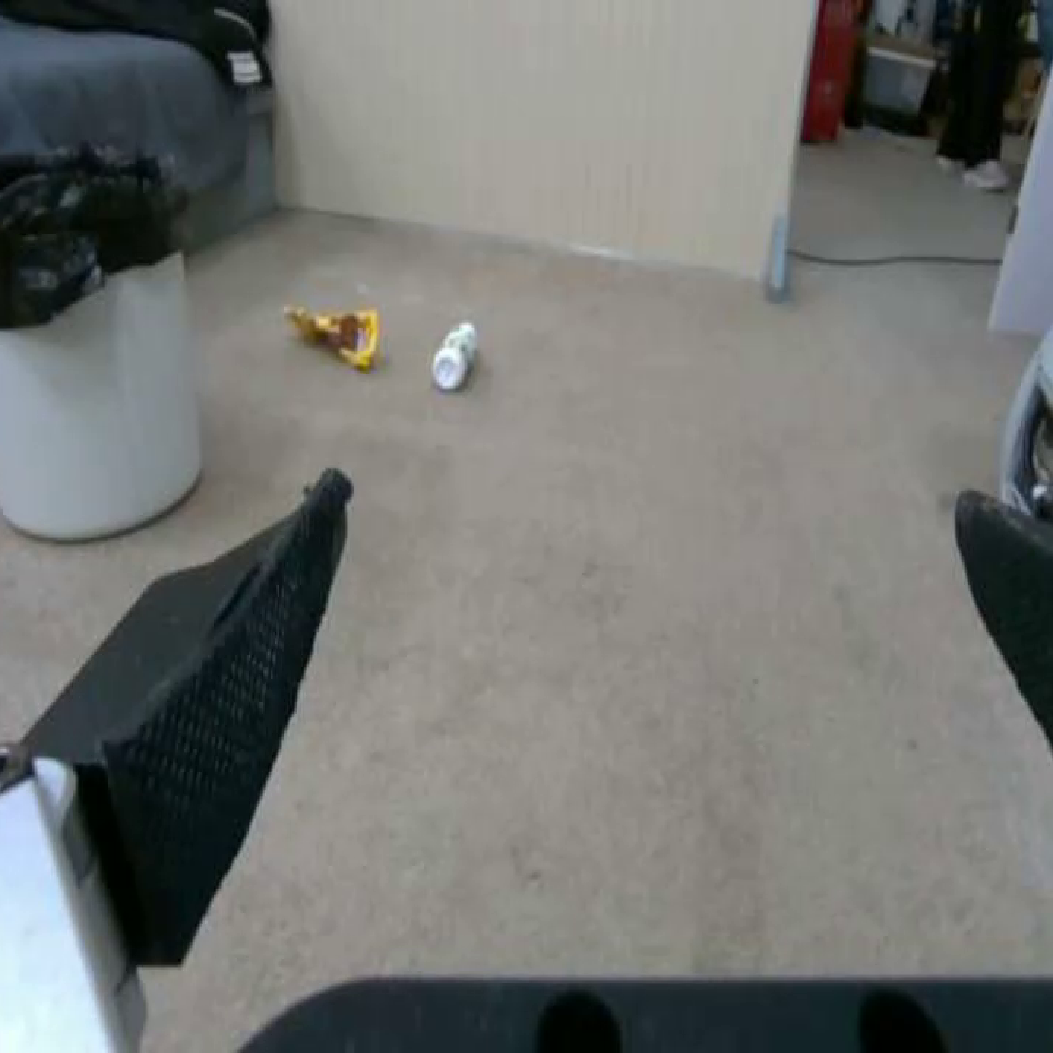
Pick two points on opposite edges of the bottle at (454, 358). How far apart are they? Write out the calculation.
Physical size: about 11.3 cm
Edges: (439, 389), (472, 324)
Apparent size = sqrt((472 - 439)^2 + (389 - 324)^2) = 73 px
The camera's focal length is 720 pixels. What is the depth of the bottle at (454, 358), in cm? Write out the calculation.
Distance = focal length * physical size / apparent size = 720 * 11.3 / 73 = 111.5 cm
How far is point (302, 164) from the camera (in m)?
1.671
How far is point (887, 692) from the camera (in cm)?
64.9
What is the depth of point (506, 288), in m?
1.399
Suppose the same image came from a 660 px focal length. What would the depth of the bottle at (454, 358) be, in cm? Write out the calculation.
Distance = focal length * physical size / apparent size = 660 * 11.3 / 73 = 102.2 cm
